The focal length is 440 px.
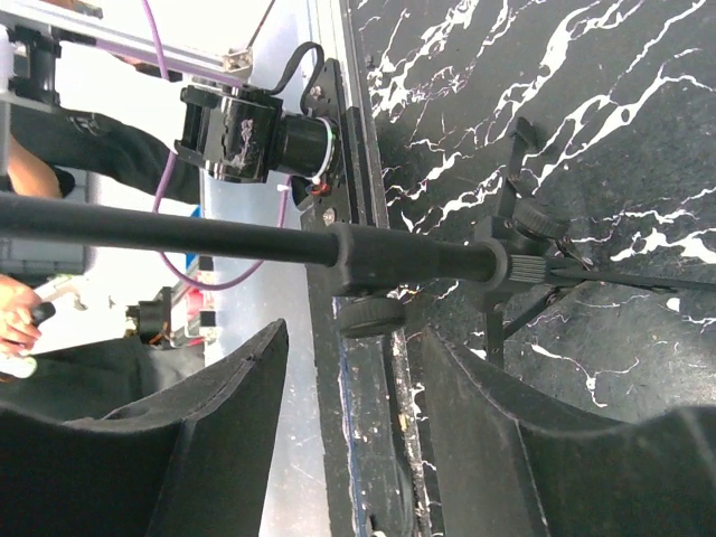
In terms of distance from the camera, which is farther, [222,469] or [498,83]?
[498,83]

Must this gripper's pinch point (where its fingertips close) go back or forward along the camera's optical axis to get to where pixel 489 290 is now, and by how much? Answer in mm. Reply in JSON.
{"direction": "forward", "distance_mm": 34}

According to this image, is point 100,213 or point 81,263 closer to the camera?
point 100,213

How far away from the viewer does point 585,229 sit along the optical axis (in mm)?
237

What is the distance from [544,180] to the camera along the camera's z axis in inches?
10.21

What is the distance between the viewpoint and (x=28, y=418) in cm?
3.6

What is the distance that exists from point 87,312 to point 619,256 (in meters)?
1.132

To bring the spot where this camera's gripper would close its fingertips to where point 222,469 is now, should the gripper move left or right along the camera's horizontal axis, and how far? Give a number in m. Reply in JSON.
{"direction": "left", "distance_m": 0.022}

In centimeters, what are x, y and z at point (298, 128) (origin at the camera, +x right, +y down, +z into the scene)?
(-5.9, -14.1, 42.7)

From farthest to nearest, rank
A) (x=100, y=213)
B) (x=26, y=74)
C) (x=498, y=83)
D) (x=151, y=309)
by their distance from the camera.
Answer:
(x=151, y=309) > (x=26, y=74) > (x=498, y=83) > (x=100, y=213)

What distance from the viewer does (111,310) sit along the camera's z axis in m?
1.050

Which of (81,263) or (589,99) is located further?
(81,263)

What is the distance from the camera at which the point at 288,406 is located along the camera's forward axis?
21.18 inches

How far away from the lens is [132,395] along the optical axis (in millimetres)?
931

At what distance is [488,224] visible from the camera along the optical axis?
0.186m

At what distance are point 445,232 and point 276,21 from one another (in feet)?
1.597

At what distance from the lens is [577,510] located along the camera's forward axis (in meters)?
0.050

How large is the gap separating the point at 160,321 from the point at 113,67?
711 mm

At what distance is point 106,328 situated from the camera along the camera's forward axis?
1026mm

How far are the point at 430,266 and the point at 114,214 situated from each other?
0.098 metres

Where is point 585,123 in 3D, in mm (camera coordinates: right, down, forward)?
(125, -82, 240)

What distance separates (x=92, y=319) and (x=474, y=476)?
1.155 meters

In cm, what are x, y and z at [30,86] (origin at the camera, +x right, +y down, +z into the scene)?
(-34.0, -19.3, 45.0)

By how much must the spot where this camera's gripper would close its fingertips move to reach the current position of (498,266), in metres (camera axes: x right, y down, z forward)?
(0.057, -0.022, 0.026)

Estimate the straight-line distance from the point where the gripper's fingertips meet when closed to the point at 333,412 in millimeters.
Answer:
323

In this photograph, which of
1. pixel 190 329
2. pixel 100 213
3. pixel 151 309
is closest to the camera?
pixel 100 213

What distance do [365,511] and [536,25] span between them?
0.406 metres
